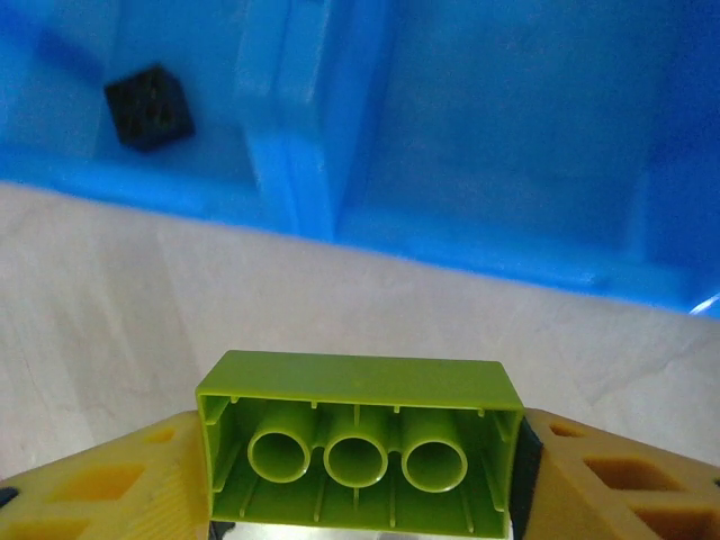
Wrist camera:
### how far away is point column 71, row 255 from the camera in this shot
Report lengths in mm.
246

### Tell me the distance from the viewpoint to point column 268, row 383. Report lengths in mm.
84

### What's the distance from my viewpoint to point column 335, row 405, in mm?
89

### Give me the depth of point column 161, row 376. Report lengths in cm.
24.0

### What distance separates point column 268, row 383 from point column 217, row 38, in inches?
8.3

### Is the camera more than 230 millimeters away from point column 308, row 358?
no

